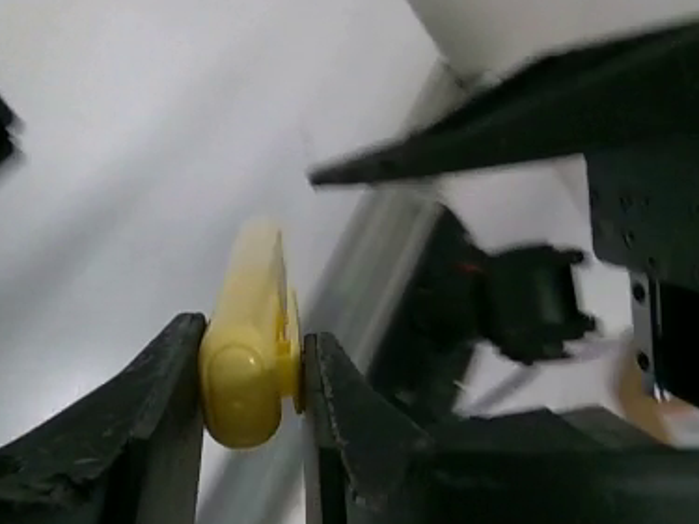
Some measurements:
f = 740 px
> What's the z-distance of the spot at pixel column 599, row 327 from the camera?
a) 520mm
b) 268mm
a
> Is the spot at pixel column 325, row 120 further away from the camera than the spot at pixel column 308, row 362?
a) No
b) Yes
b
> Which is the closer of the two, the spot at pixel column 209, row 248 or the spot at pixel column 668, row 21?
a) the spot at pixel column 209, row 248
b) the spot at pixel column 668, row 21
a
> Is it the spot at pixel column 198, row 60 or the spot at pixel column 437, row 265 that's farther from the camera?
a) the spot at pixel column 198, row 60
b) the spot at pixel column 437, row 265
b
